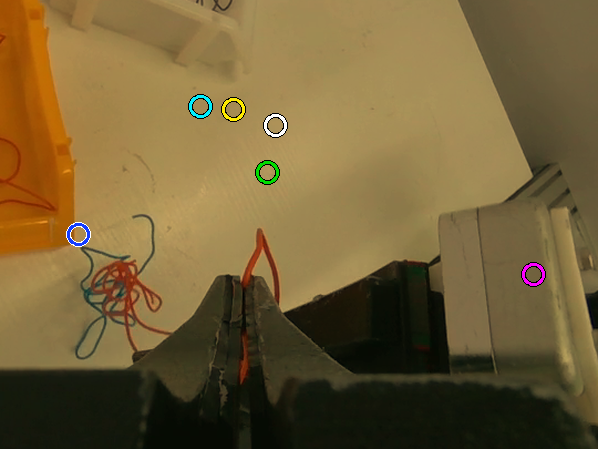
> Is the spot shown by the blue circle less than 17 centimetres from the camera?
No
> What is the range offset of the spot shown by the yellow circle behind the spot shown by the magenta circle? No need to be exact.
34 centimetres
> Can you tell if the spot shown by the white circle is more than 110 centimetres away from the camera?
No
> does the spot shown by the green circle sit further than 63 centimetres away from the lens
No
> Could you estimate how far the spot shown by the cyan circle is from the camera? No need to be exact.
42 centimetres
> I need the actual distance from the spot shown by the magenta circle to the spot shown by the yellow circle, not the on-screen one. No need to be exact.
37 centimetres
